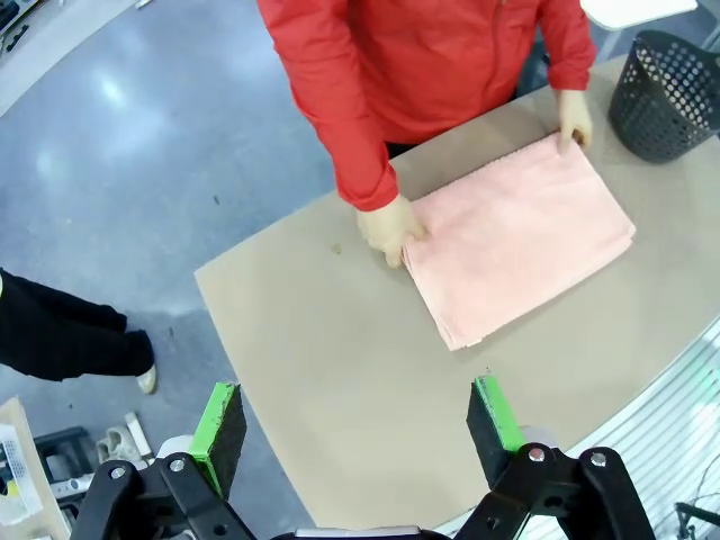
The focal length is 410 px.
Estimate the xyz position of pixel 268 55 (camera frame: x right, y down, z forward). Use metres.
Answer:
(-0.484, -1.172, 1.914)

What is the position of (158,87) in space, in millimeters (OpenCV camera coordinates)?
(-1150, -1081, 1962)

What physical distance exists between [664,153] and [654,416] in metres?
0.559

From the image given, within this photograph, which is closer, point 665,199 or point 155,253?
point 665,199

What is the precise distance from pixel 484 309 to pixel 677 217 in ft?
1.583

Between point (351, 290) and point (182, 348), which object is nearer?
point (351, 290)

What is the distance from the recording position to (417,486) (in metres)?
0.601

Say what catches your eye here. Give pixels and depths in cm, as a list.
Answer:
- towel (523, 236): 65.1 cm
- basket (666, 78): 63.7 cm

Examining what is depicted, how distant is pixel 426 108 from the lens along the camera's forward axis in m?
0.671

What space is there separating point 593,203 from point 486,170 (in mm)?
211

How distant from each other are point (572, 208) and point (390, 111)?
0.371 meters

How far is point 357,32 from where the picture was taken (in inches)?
20.61

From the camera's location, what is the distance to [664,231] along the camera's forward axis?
648 millimetres

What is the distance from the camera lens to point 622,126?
2.161ft

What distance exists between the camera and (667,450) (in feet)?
2.204

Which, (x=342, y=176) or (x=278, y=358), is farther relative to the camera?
(x=278, y=358)

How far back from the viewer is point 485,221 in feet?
2.171

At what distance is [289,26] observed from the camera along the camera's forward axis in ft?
1.438
